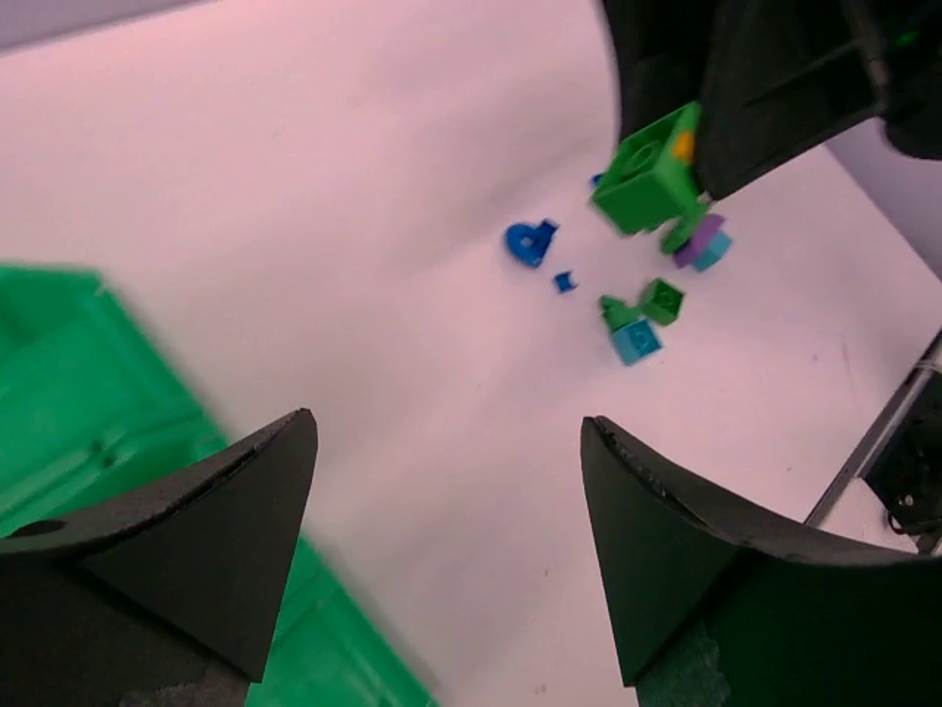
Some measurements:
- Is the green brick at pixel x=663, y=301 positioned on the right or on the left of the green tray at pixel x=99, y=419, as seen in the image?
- Right.
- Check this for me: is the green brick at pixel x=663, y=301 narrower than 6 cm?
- Yes.
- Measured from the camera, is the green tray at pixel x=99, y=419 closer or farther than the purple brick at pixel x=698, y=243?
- Closer.
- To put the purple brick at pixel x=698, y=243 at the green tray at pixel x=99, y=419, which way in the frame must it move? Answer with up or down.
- Down.
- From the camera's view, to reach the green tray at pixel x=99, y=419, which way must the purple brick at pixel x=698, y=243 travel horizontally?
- Left.
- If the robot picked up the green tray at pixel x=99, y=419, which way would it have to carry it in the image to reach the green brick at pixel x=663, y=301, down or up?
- Up.
